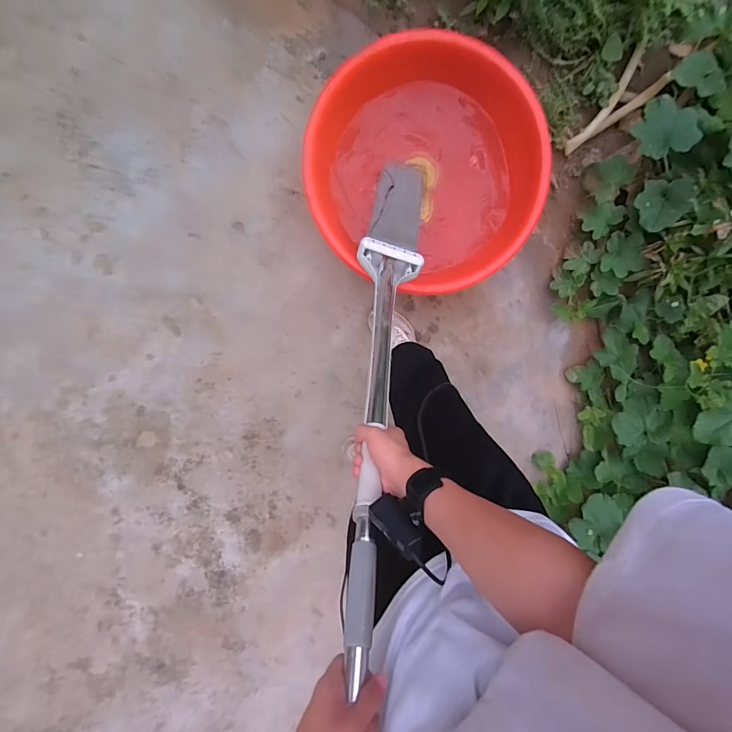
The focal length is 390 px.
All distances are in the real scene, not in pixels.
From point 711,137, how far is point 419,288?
2.882ft

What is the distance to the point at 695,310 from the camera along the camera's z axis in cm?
113.9

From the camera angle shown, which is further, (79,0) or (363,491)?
(79,0)

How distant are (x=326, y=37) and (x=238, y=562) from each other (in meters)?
1.68

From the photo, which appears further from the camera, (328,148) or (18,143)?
(18,143)

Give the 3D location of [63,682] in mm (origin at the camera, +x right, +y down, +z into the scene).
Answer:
(-1084, 1132, 1391)

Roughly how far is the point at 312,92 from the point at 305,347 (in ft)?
2.43

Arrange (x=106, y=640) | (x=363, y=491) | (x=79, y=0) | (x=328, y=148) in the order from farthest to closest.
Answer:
(x=106, y=640)
(x=79, y=0)
(x=328, y=148)
(x=363, y=491)

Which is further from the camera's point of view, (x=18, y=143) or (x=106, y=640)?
(x=106, y=640)

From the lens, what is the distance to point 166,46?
1.11 m

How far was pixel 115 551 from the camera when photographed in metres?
1.31

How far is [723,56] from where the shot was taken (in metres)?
1.01

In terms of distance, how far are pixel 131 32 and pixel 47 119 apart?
0.34 meters

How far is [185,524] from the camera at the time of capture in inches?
51.58

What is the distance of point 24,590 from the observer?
1359mm

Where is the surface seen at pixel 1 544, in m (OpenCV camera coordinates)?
(-1.214, 0.595, 1.295)

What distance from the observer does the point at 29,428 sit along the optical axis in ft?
4.09

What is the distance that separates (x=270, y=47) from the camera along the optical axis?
3.669ft

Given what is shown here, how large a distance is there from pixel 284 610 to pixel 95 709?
0.80m

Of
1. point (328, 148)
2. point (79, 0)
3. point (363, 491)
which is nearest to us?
point (363, 491)

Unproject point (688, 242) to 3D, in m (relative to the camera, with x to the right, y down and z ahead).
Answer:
(0.838, -0.321, 1.011)

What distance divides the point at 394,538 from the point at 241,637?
51.80 inches

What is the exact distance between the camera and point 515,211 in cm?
108.6
